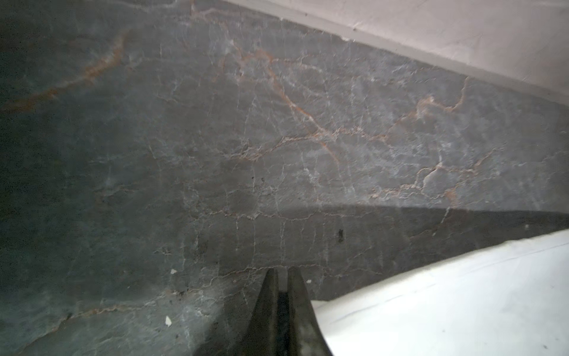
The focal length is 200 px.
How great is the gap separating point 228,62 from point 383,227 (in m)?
0.18

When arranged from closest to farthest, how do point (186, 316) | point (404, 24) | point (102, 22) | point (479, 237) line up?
1. point (186, 316)
2. point (102, 22)
3. point (479, 237)
4. point (404, 24)

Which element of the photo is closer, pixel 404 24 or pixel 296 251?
pixel 296 251

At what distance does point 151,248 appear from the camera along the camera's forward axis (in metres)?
0.12

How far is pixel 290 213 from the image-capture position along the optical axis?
146mm

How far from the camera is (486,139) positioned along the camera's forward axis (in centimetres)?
22.4

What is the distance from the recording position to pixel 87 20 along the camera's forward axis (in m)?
0.14

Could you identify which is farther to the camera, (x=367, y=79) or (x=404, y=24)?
(x=404, y=24)

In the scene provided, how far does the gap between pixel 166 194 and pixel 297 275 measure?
0.10 metres

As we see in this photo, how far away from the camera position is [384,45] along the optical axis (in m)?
0.21

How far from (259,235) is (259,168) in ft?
0.15

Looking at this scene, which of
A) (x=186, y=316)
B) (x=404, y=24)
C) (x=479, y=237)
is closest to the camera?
(x=186, y=316)

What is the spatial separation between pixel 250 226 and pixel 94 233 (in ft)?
0.29

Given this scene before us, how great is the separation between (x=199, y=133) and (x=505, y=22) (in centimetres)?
35.2

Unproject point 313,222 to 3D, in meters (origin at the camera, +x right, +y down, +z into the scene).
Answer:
(0.022, 0.035, 0.149)

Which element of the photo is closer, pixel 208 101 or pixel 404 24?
pixel 208 101

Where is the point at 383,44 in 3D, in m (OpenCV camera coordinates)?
(0.108, -0.130, 0.216)

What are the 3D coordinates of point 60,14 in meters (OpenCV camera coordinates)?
(-0.153, -0.101, 0.136)

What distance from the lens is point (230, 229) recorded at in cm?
13.3

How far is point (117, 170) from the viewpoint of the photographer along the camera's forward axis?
12.4 centimetres

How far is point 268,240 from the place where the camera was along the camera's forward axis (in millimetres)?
138

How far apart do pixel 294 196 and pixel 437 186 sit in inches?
5.63

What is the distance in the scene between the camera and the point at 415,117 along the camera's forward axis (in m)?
0.20
